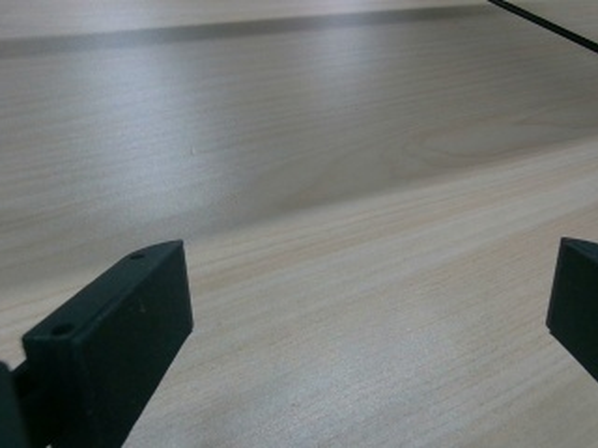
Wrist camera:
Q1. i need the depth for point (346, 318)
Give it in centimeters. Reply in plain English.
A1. In this image, the depth of point (346, 318) is roughly 14.0 cm.

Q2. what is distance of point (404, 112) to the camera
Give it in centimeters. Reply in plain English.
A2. The camera sees point (404, 112) at a depth of 24.4 cm.

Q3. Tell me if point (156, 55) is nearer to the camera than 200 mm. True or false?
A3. False

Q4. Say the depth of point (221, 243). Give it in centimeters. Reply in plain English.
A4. Relative to the camera, point (221, 243) sits at a depth of 16.4 cm.

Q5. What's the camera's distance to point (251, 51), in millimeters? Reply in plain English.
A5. Point (251, 51) appears at a camera distance of 297 mm.

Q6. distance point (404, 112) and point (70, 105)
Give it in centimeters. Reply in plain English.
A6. From point (404, 112) to point (70, 105) it is 19.0 cm.

